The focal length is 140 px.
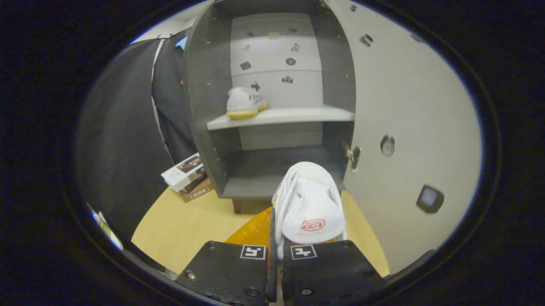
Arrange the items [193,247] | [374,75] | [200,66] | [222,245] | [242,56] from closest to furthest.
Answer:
[222,245]
[374,75]
[200,66]
[193,247]
[242,56]

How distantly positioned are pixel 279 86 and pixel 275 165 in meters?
0.33

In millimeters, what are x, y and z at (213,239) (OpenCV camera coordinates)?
(-189, 276, 314)

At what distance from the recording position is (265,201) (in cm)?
47.7

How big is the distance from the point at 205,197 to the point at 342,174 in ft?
1.71

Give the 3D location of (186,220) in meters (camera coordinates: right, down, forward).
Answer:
(-0.326, 0.255, 0.376)

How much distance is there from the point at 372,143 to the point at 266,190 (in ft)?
0.90

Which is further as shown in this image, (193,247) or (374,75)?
(193,247)

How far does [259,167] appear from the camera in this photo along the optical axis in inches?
17.78

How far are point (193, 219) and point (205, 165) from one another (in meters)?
0.27

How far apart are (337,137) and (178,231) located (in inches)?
24.89

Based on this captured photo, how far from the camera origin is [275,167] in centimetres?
44.5

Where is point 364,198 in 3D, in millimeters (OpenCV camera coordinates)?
(181, 96, 238)

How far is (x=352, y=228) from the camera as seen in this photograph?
31.6 centimetres

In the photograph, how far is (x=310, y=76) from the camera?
1.398 feet

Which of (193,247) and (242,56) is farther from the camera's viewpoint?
(242,56)

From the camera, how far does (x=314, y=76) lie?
0.43 meters

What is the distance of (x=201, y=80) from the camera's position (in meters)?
0.24

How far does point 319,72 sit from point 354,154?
393mm

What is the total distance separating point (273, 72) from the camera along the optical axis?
42.1cm

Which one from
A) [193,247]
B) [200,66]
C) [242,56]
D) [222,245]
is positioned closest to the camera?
[222,245]

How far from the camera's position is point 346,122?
1.024 feet
